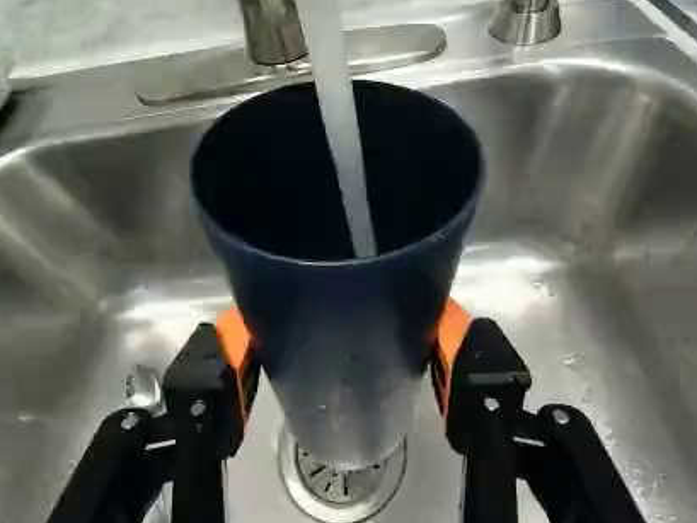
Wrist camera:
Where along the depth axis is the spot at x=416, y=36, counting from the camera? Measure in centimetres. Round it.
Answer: It's 29 cm away.
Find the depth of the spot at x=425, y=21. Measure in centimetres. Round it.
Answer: Estimated at 31 cm.
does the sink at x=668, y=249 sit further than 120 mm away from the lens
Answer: Yep
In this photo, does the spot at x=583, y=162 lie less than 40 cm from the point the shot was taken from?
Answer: Yep
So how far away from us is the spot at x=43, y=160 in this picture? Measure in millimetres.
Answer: Maybe 303 mm.
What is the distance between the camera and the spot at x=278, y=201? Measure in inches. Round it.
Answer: Looks like 6 in.
